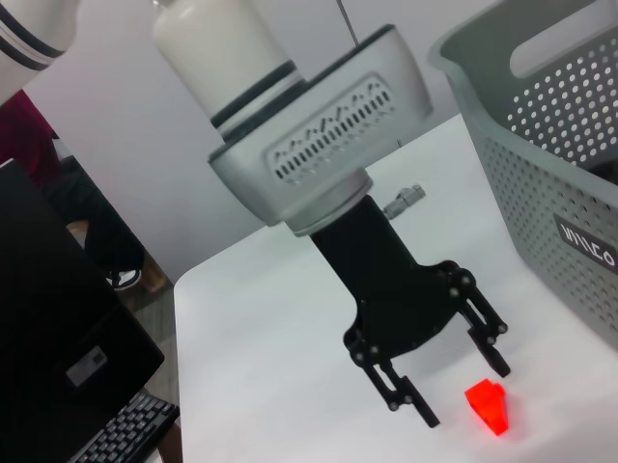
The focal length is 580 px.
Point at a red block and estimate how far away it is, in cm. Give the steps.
Pixel: (486, 397)
Edge pixels: (479, 415), (503, 397)
Apparent size = √((503 - 479)² + (415 - 397)²) = 30 px
Physical size ≈ 1.9 cm
Distance from the camera = focal length · physical size / apparent size = 580 · 1.9 / 30 = 36.7 cm
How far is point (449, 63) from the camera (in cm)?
38.3
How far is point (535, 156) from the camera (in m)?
0.32
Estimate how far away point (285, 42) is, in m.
0.72
